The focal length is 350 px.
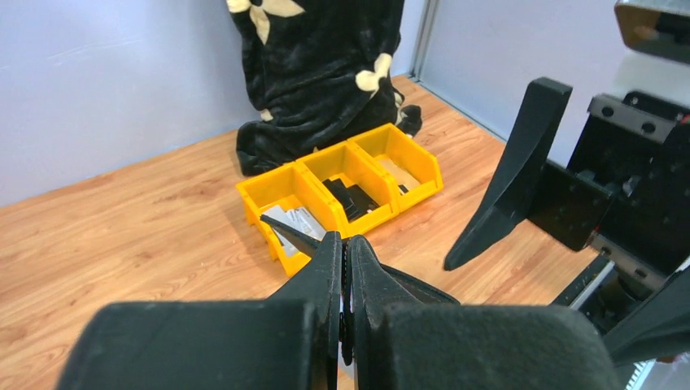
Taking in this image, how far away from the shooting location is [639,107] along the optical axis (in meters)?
0.17

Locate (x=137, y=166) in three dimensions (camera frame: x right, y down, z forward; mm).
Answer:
(-442, -65, 719)

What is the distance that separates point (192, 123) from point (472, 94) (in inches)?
29.35

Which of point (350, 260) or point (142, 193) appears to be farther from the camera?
point (142, 193)

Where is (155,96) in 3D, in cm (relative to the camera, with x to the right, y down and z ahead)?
(-37.9, -19.9, 67.5)

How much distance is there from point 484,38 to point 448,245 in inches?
23.03

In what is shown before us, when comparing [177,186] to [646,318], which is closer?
[646,318]

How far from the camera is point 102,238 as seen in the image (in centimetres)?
60.0

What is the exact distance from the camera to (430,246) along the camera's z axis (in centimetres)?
65.0

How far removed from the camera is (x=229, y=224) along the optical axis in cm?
64.4

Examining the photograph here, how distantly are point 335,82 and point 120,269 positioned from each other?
48.7 centimetres

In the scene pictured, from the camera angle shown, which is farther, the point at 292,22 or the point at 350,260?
the point at 292,22

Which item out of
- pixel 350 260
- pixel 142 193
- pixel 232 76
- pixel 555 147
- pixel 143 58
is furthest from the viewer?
pixel 555 147

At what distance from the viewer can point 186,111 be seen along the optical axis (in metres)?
0.73

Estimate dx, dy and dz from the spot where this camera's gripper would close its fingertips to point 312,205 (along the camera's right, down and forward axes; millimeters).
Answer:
(-71, -7, 499)

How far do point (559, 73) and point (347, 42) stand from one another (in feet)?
1.69

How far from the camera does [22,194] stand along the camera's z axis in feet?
2.08

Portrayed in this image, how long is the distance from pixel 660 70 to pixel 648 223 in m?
0.08

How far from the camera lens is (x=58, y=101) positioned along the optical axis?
22.93 inches

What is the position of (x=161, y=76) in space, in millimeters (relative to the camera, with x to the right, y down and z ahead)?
(-360, -231, 660)

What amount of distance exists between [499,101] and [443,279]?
57.7 cm

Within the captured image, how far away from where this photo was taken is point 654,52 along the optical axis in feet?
0.51

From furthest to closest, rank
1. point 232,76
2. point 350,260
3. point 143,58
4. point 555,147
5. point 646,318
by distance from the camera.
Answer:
point 555,147 → point 232,76 → point 143,58 → point 646,318 → point 350,260

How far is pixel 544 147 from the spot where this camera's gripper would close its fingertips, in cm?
12.9

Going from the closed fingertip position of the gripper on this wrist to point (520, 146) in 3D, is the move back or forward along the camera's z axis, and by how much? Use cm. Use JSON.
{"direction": "forward", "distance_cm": 4.9}

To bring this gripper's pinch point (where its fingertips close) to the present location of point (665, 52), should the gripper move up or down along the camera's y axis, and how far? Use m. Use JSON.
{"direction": "up", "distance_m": 0.082}

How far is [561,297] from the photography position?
599mm
